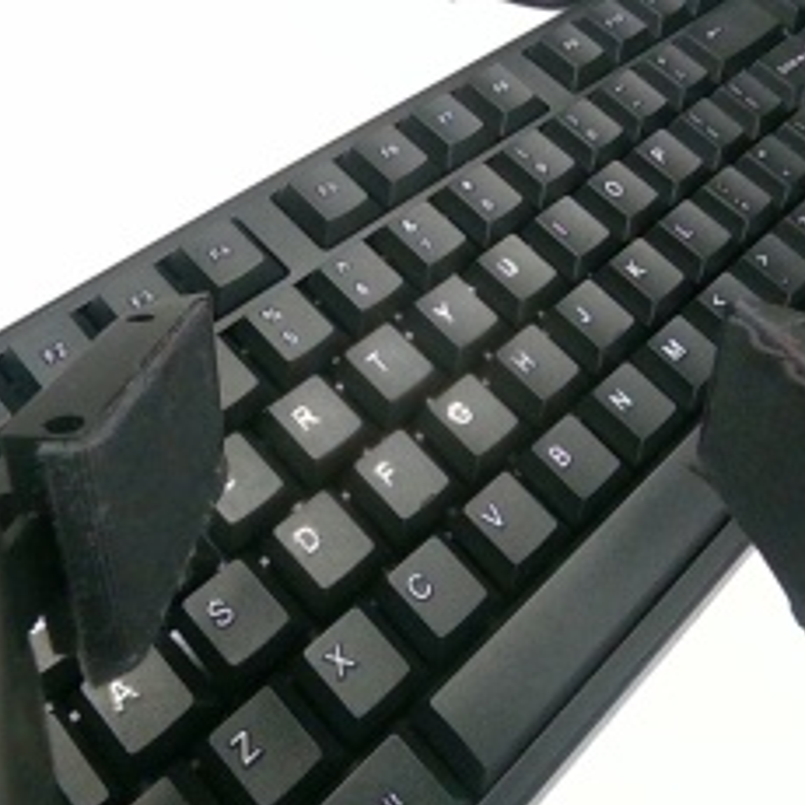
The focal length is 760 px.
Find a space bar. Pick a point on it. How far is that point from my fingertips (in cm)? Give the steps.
Where the fingertips would meet: at (446, 387), depth ≈ 10.8 cm
Space bar: at (509, 691), depth ≈ 12.7 cm
Ahead = object depth - fingertip depth = 12.7 - 10.8 = 1.9 cm
Right of the fingertips ≈ 1.1 cm
Down from the fingertips ≈ 5.0 cm
Total distance = sqrt(ahead^2 + right^2 + down^2) = sqrt(1.9^2 + 1.1^2 + 5.0^2) = 5.5 cm
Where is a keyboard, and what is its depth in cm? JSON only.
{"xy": [677, 159], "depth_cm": 18.7}
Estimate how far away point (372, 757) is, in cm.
11.9
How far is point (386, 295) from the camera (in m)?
0.156
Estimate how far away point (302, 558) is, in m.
0.130
